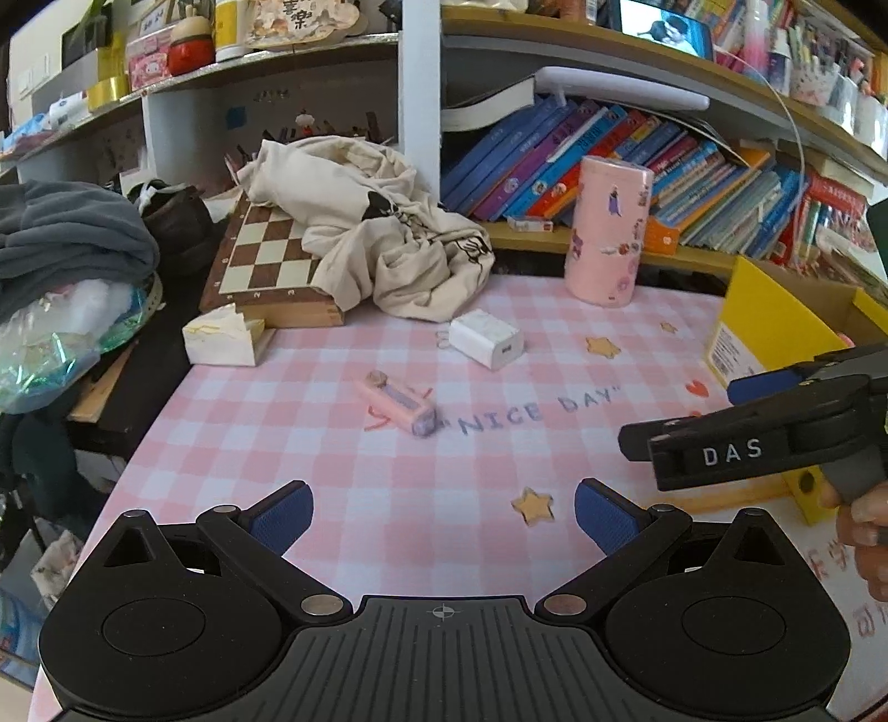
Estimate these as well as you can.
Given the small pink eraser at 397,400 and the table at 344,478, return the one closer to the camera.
The table
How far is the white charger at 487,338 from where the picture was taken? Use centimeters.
About 34.3cm
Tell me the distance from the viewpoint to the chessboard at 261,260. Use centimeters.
About 38.3cm
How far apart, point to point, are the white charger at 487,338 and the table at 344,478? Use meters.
About 0.164m
